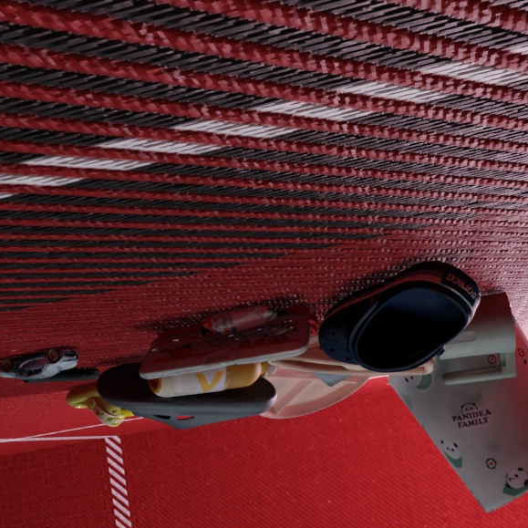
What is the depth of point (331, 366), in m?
1.091
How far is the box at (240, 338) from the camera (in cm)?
100.3
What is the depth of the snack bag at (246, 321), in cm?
95.4
